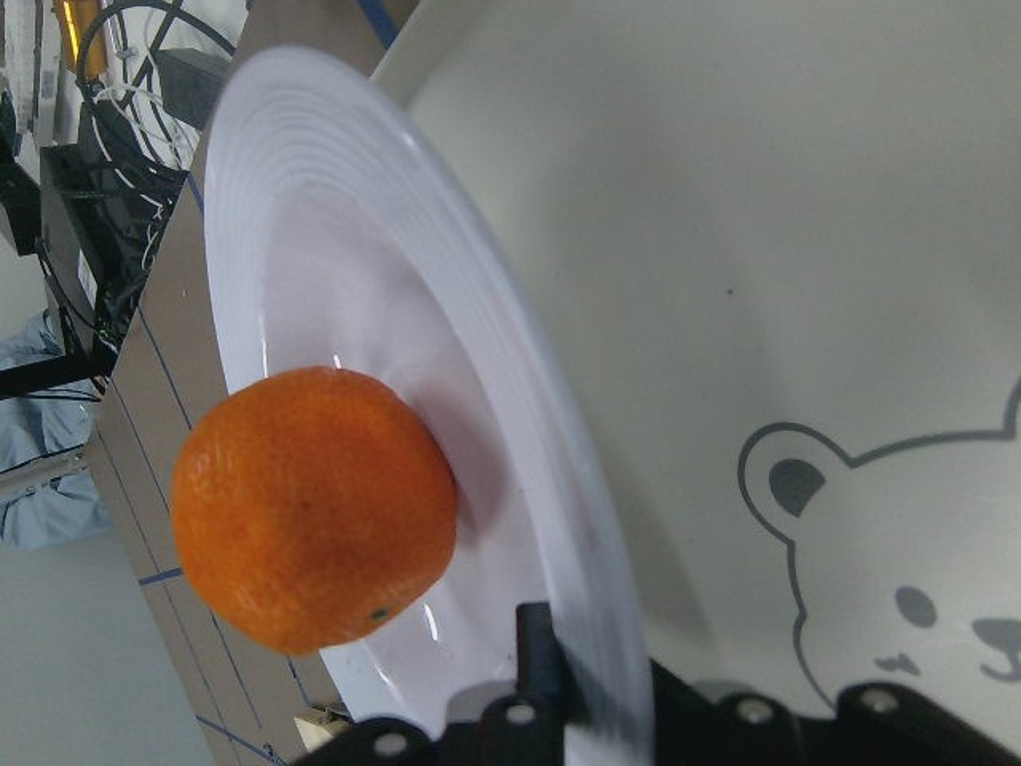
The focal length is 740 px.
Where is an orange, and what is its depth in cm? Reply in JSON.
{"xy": [313, 498], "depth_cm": 16.5}
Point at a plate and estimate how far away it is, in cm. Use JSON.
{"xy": [353, 256], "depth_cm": 20.6}
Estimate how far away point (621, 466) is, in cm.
23.7
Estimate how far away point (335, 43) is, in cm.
28.6
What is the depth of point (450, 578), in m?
0.231
